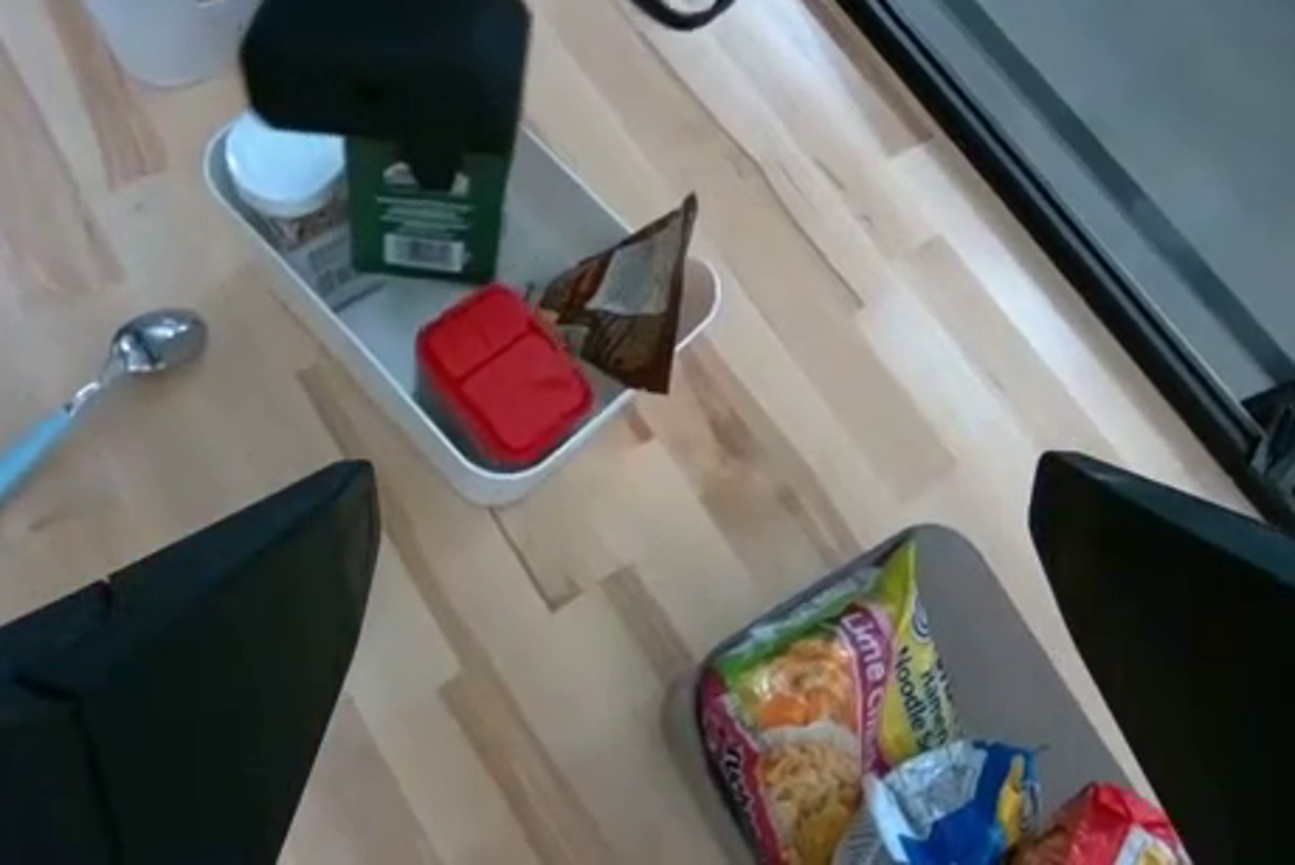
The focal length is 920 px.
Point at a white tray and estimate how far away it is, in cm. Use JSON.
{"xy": [564, 226], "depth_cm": 46.2}
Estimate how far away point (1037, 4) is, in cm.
213.2
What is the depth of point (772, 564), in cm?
43.3
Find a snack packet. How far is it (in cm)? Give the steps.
Location: (826, 700)
Edges: (725, 784), (940, 660)
Size in pixels = sqrt((940 - 725)**2 + (784 - 660)**2) = 248 px
Physical size ~ 9.4 cm
Depth = focal length * physical size / size in pixels = 920 * 9.4 / 248 = 34.9 cm
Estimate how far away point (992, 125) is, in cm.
55.8
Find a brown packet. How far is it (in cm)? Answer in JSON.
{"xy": [606, 302], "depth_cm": 40.3}
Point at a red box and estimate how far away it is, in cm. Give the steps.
Location: (508, 384)
Edges: (444, 313), (557, 443)
Size in pixels = sqrt((557 - 444)**2 + (443 - 313)**2) = 172 px
Physical size ~ 6.6 cm
Depth = focal length * physical size / size in pixels = 920 * 6.6 / 172 = 35.3 cm
